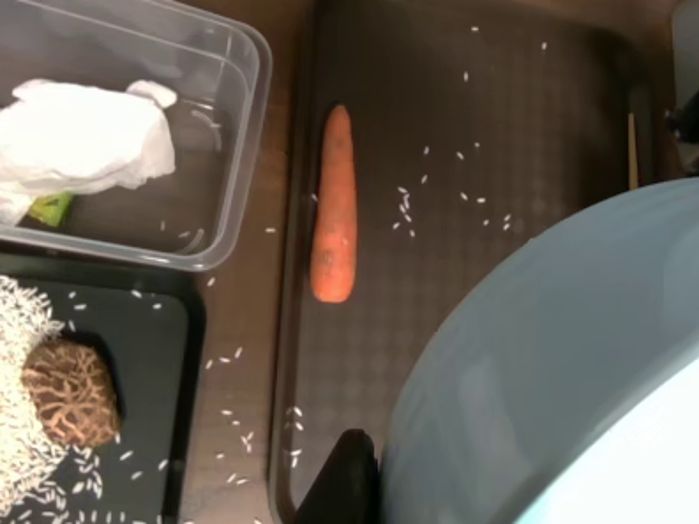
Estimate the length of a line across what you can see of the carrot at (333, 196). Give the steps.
Physical span ≈ 13.2 cm
Endpoints: (333, 112), (333, 302)
Span in pixels = 302 − 112 = 190 px
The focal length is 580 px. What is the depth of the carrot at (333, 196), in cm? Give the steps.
Distance = focal length × physical span ÷ span in pixels = 580 × 13.2 ÷ 190 = 40.3 cm
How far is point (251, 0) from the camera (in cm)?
40.1
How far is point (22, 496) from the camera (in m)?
0.311
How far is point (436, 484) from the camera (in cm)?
6.6
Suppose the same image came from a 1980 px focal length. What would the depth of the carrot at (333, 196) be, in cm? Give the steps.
Distance = focal length × physical span ÷ span in pixels = 1980 × 13.2 ÷ 190 = 137.6 cm
